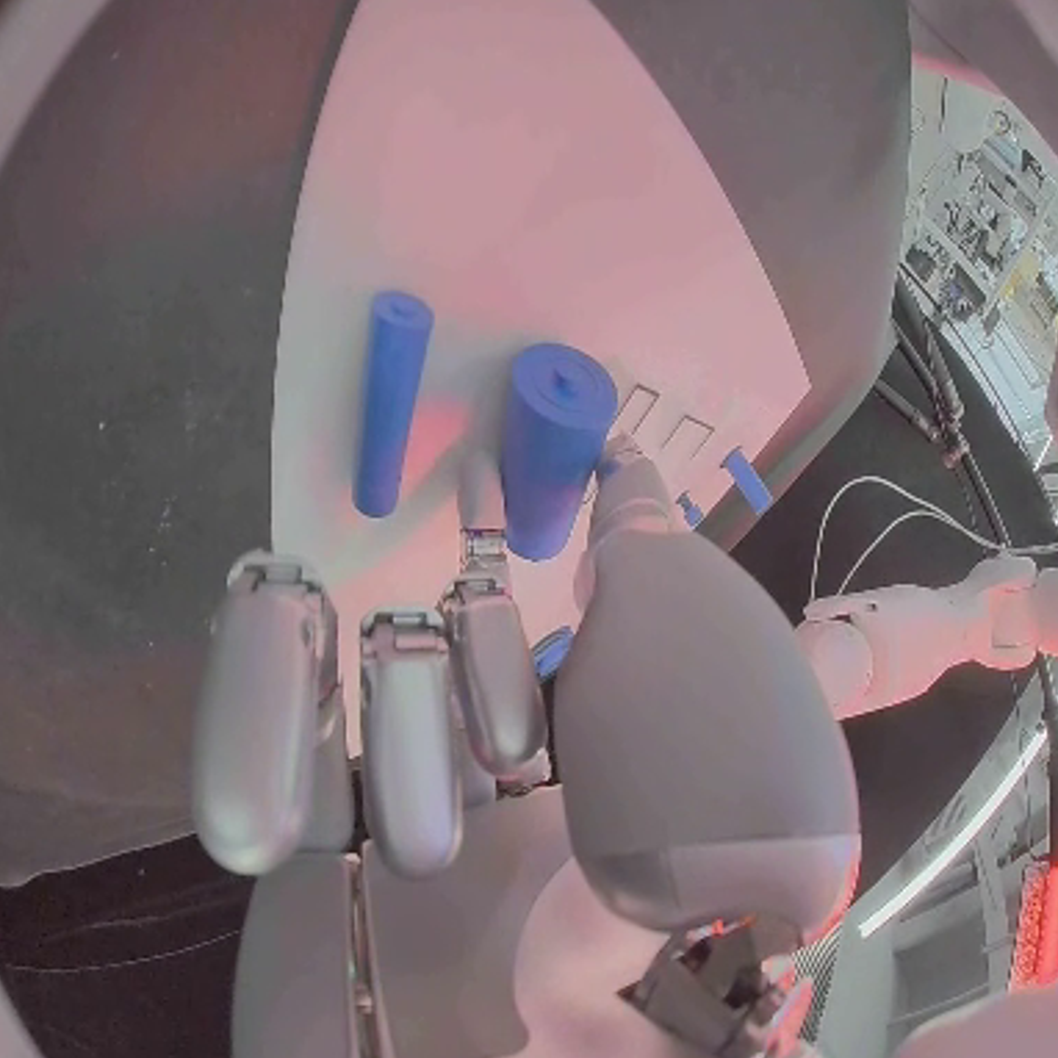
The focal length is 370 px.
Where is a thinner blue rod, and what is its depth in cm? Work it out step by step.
Pixel: (391, 400)
Edges: (363, 512), (406, 295)
Size in the image = sqrt((406 - 363)^2 + (512 - 295)^2) = 221 px
Physical size ≈ 4.9 cm
Distance from the camera = focal length * physical size / size in the image = 370 * 4.9 / 221 = 8.2 cm
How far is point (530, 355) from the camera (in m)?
0.102
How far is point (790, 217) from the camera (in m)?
0.121
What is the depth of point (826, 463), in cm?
62.3
